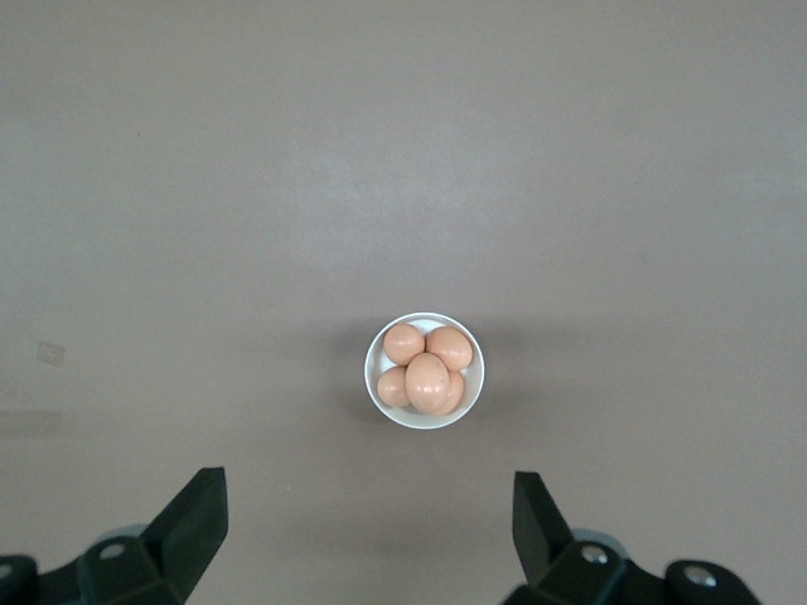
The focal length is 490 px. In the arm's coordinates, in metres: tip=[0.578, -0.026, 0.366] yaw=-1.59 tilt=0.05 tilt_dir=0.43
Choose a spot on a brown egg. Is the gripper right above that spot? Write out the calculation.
Brown egg: pixel (447, 340)
Going straight down, the gripper lands at: (399, 340)
Gap right in the image ≈ 0.047 m
Gap up in the image ≈ -0.002 m
Image right, in the arm's axes = (cos(yaw), sin(yaw)) = (cos(-1.59), sin(-1.59)) = (-0.019, -1.000)
Image up, in the arm's axes = (-sin(yaw), cos(yaw)) = (1.000, -0.019)
Move = gap right × image right + gap up × image up = 0.047 × (-0.019, -1.000) + (-0.002) × (1.000, -0.019) = (-0.003, -0.047) m
Target = tip + move = (0.578, -0.026) + (-0.003, -0.047) = (0.575, -0.073) m
Length of the move = √((-0.003)² + (-0.047)²) = 0.047 m
Lined up (within 0.02 m)? 0.047 ≥ 0.02, so no
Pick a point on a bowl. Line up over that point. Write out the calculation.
Bowl: pixel (376, 364)
Going straight down, the gripper lands at: (399, 340)
Gap right in the image ≈ -0.025 m
Gap up in the image ≈ -0.028 m
Image right, in the arm's axes = (cos(yaw), sin(yaw)) = (cos(-1.59), sin(-1.59)) = (-0.019, -1.000)
Image up, in the arm's axes = (-sin(yaw), cos(yaw)) = (1.000, -0.019)
Move = gap right × image right + gap up × image up = -0.025 × (-0.019, -1.000) + (-0.028) × (1.000, -0.019) = (-0.028, 0.026) m
Target = tip + move = (0.578, -0.026) + (-0.028, 0.026) = (0.550, 0.000) m
Length of the move = √((-0.028)² + 0.026²) = 0.038 m
Lined up to begin with (within 0.02 m)? 0.038 ≥ 0.02, so no
